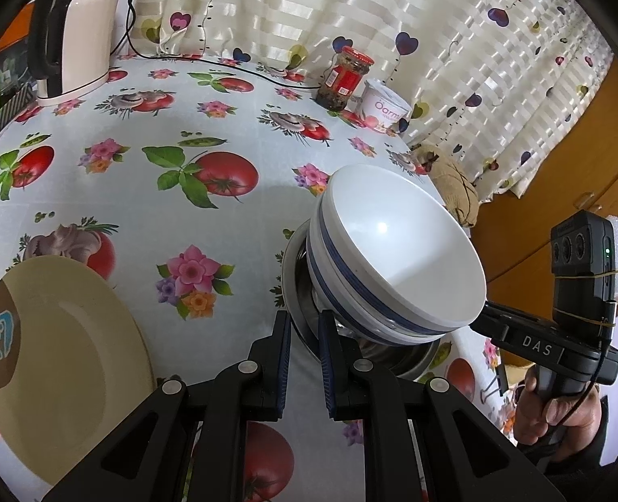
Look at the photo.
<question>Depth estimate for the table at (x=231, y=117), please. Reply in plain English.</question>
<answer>The camera is 28.8 cm from the table at (x=231, y=117).</answer>
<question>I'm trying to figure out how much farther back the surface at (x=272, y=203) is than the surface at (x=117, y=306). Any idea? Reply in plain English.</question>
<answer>Estimated 12.9 cm.</answer>
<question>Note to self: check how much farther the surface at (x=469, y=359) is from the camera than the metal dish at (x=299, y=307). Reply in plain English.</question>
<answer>I'd say 11.8 cm.</answer>
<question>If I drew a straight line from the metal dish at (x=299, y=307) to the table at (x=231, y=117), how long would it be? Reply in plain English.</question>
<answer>They're about 28.1 cm apart.</answer>
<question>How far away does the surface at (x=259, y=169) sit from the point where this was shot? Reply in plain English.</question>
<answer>Roughly 25.4 cm.</answer>
